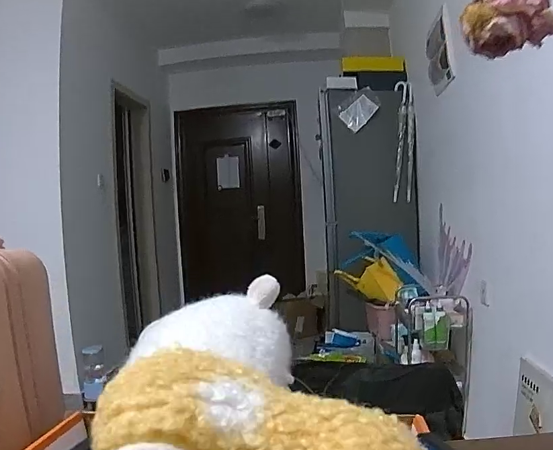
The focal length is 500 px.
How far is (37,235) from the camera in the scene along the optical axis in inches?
101.95

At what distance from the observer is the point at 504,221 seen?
1492 millimetres

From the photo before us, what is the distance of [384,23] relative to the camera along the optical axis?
3.47 metres

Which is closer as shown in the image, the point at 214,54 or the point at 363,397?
the point at 363,397

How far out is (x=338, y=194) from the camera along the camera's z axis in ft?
9.59

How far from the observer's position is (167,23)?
3932 millimetres

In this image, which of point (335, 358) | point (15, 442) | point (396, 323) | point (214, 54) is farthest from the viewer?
point (214, 54)

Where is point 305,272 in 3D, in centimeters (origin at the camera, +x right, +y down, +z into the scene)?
(27.3, 44.4, 473.8)

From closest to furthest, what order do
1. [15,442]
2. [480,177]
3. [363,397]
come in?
[15,442], [363,397], [480,177]

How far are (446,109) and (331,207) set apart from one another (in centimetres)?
102.0

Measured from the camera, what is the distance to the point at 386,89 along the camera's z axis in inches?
115.90

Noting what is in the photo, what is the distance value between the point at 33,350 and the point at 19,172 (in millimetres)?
2480

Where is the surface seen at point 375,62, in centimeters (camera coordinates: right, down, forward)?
(61.6, -104.7, 302.6)

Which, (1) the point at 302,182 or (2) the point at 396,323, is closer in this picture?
(2) the point at 396,323

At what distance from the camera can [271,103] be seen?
4708mm

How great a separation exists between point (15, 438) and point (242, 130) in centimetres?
447.8

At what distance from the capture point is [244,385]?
0.378 feet

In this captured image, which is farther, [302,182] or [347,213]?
[302,182]

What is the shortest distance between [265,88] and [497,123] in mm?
3433

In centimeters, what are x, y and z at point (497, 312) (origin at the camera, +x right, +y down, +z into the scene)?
(74.1, 26.8, 154.4)

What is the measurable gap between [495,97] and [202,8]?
112.13 inches

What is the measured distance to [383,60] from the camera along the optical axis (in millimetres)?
3016

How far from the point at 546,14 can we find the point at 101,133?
3.23m
